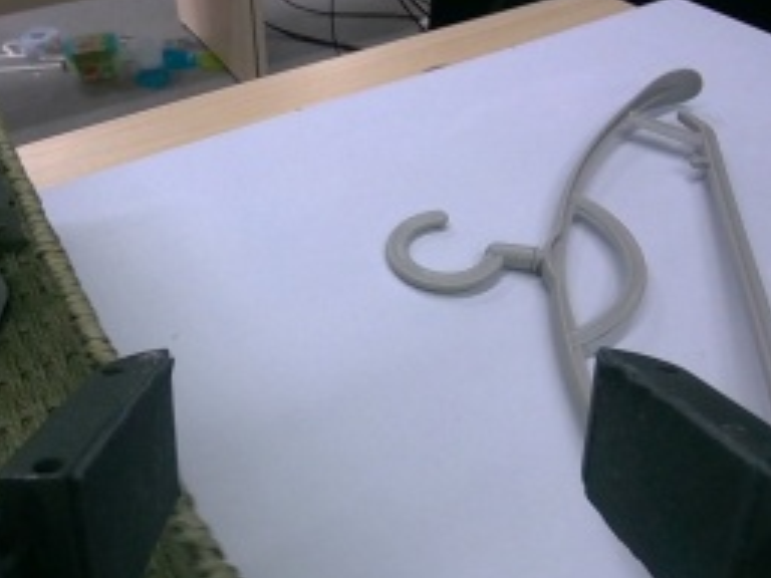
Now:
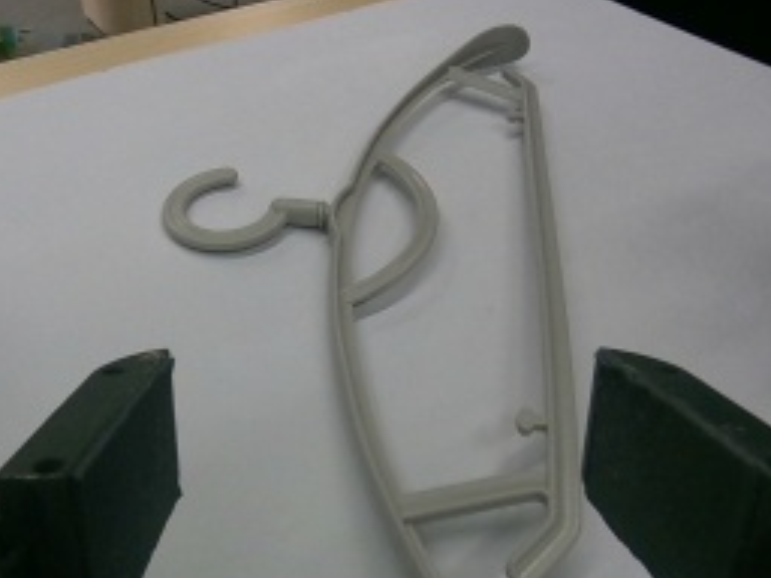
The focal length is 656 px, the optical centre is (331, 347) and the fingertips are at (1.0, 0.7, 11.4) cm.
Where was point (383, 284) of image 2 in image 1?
[608, 328]
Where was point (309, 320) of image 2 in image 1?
[541, 361]
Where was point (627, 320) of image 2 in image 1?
out of view
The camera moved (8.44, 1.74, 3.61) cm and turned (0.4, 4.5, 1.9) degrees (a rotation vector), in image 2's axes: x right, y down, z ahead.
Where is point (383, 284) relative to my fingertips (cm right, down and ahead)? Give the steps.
In image 1: (608, 328)
Lens distortion: small
Without the rotation = (608, 328) rotated by (-0.4, -4.5, -1.9) degrees = (548, 325)
Parallax in x = 548 − 383 = 165 px
Pixels from centre = 548 − 331 = 217 px
Depth = (focal length × move right − pixels from centre × move ahead) / parallax = (656 × 8.44 − 217 × 3.61) / 165 = (5536.64 − 783.37) / 165 = 4753.27 / 165 = 28.8 cm
Right of the camera = (x − centre x) × depth / focal length = (383 − 331) × 28.8 / 656 = 2.3 cm
Down from the camera = (y − centre y) × depth / focal length = (284 − 347) × 28.8 / 656 = -2.8 cm
From the fingertips = (right, down, depth) − fingertips = (2.3, -2.8, 28.8) − (1.0, 0.7, 11.4) = (1.3, -3.5, 17.4) cm
Between the fingers? no
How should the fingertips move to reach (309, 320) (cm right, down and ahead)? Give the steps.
In image 1: (541, 361)
Lens distortion: small
Without the rotation = (541, 361) rotated by (-0.4, -4.5, -1.9) degrees = (486, 359)
Parallax in x = 486 − 309 = 177 px
Pixels from centre = 486 − 331 = 155 px
Depth = (focal length × move right − pixels from centre × move ahead) / parallax = (656 × 8.44 − 155 × 3.61) / 177 = (5536.64 − 559.55) / 177 = 4977.09 / 177 = 28.1 cm
Right of the camera = (x − centre x) × depth / focal length = (309 − 331) × 28.1 / 656 = -0.9 cm
Down from the camera = (y − centre y) × depth / focal length = (320 − 347) × 28.1 / 656 = -1.2 cm
From the fingertips = (right, down, depth) − fingertips = (-0.9, -1.2, 28.1) − (1.0, 0.7, 11.4) = (-1.9, -1.9, 16.7) cm
Between the fingers? no
